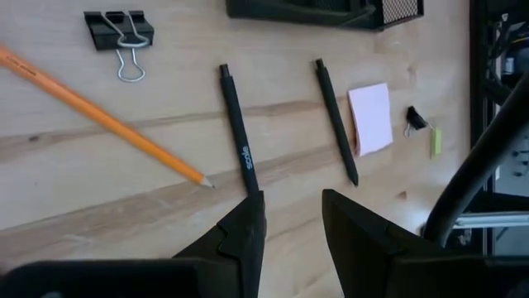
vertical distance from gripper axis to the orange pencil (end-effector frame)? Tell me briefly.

1.9 inches up relative to the gripper axis.

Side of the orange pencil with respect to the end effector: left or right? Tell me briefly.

Hmm, left.

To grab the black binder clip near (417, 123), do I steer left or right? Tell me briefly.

From what I can see, right.

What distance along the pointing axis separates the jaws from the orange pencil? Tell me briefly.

Something like 1.9 inches.

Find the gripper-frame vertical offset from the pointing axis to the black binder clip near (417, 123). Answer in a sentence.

Shift 1.4 inches down.

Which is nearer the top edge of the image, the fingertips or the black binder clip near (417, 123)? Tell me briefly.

The black binder clip near (417, 123) is nearer the top of the image than the fingertips.

